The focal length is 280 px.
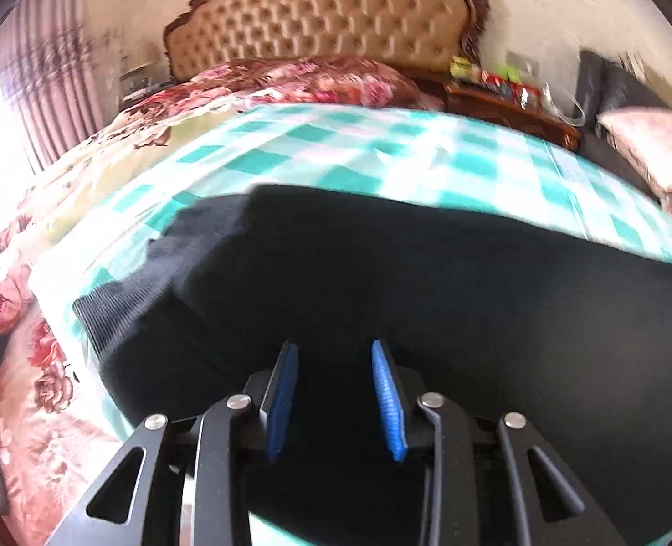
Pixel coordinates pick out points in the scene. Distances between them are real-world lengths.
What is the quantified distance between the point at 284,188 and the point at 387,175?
0.134 metres

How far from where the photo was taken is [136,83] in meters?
1.439

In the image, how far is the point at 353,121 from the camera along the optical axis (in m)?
0.421

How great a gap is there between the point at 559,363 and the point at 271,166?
312 mm

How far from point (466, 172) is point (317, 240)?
0.727 feet

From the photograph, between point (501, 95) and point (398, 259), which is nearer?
point (398, 259)

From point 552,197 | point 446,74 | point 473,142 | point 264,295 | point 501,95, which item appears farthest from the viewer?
point 446,74

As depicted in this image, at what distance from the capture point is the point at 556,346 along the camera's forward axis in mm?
118

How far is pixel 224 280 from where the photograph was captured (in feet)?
0.426

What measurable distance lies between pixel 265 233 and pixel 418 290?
0.293 ft

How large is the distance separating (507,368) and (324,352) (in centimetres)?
9.3

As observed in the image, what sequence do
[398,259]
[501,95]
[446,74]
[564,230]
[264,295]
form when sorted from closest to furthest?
[264,295] → [398,259] → [564,230] → [501,95] → [446,74]

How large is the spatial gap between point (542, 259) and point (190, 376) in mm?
216

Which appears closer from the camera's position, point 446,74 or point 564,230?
point 564,230

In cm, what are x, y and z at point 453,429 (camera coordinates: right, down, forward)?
(3.2, 4.3, 6.4)

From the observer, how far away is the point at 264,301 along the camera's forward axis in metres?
0.131

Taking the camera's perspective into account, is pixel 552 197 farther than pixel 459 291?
Yes

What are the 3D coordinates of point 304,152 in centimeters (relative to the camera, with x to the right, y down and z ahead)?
(-3.9, -14.7, 31.9)

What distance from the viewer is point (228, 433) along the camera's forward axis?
0.200 ft

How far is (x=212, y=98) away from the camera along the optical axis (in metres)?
0.859

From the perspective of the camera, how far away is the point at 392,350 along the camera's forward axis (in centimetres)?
12.6

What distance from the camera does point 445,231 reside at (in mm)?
169

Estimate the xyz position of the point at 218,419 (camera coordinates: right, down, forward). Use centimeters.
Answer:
(-3.3, 4.1, 6.6)
